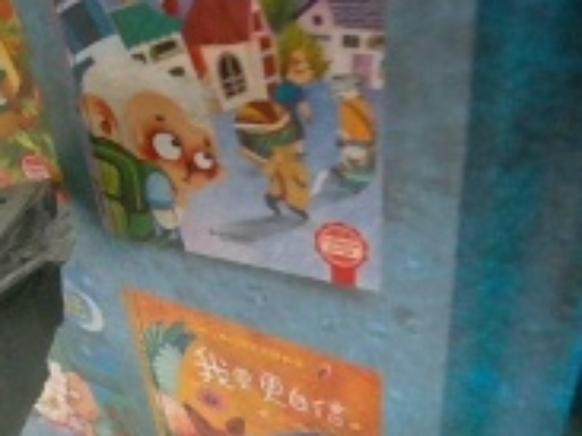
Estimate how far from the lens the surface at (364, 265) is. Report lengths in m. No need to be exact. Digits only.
0.08
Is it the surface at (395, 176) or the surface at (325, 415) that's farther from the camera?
surface at (325, 415)
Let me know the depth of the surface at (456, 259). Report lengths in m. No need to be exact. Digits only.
0.07
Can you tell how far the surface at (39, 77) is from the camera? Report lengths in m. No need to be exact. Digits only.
0.08
